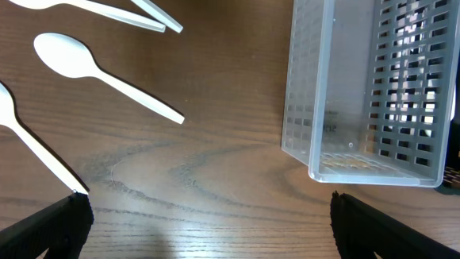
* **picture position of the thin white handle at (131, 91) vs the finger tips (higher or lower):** higher
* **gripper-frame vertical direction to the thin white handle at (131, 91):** down
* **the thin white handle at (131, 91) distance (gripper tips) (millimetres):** 202
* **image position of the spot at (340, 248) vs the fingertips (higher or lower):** lower
